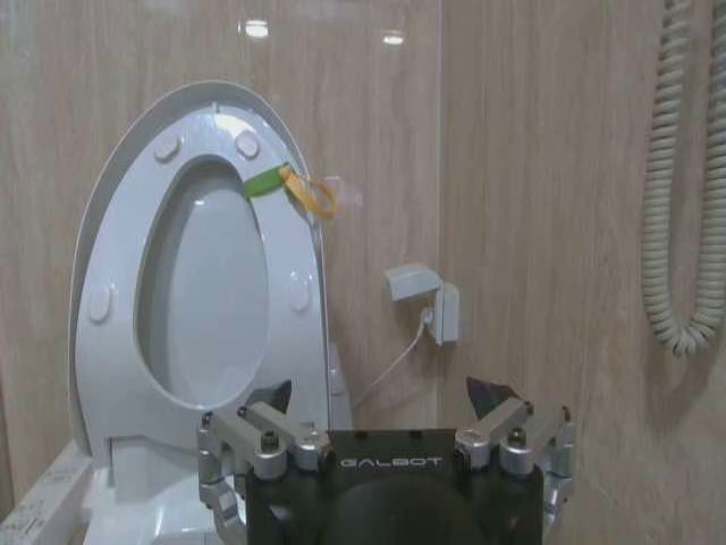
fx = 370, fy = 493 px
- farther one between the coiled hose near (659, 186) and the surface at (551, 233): the surface at (551, 233)
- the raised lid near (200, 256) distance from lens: 62.7 centimetres
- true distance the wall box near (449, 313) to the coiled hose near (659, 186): 55.6 centimetres
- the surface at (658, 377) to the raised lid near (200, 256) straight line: 63.3 centimetres
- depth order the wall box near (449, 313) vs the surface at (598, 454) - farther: the wall box near (449, 313)
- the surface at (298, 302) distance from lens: 56.0 centimetres
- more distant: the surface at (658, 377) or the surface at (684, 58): the surface at (658, 377)
